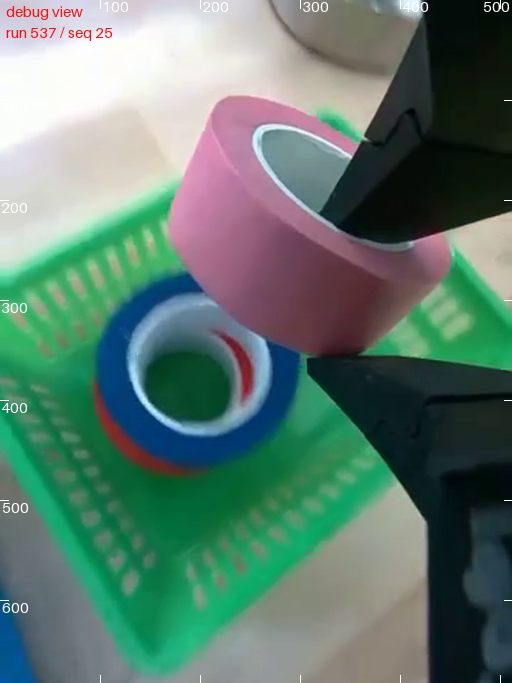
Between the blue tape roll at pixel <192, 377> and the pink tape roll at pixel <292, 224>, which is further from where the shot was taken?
the blue tape roll
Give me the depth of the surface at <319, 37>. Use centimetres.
25.4 cm
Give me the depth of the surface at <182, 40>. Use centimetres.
24.8 cm
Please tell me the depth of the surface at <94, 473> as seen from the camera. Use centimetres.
16.5 cm
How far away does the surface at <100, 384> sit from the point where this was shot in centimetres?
13.8 cm
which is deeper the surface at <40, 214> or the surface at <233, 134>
the surface at <40, 214>
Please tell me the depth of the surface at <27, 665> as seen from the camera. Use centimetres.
15.3 cm
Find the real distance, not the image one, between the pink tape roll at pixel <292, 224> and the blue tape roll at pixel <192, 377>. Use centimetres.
11.6 cm
